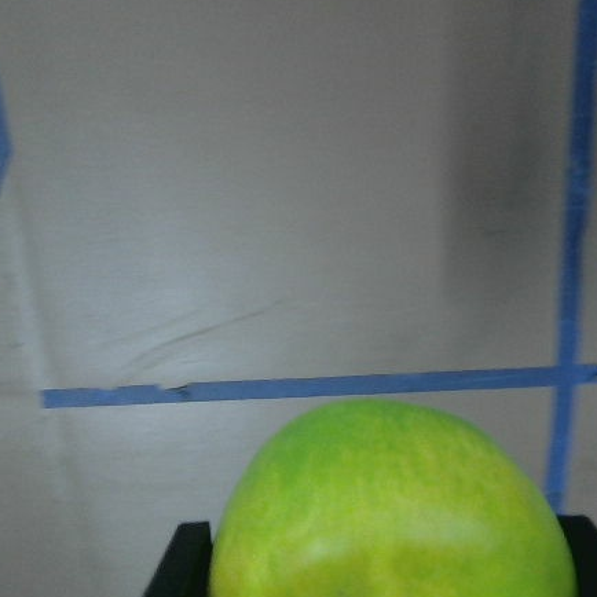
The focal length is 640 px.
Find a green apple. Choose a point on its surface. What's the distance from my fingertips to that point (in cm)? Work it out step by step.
Where the fingertips would meet: at (381, 544), depth ~ 16.0 cm
Green apple: at (380, 522), depth ~ 12.3 cm
Forward = object depth - fingertip depth = 12.3 - 16.0 = -3.7 cm
Right of the fingertips ~ -0.3 cm
Down from the fingertips ~ -1.8 cm
Total distance = sqrt(forward**2 + right**2 + down**2) = sqrt((-3.7)**2 + (-0.3)**2 + (-1.8)**2) = 4.1 cm
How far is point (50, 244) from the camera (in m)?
0.282
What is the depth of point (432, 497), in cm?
12.7
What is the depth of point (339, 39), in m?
0.249
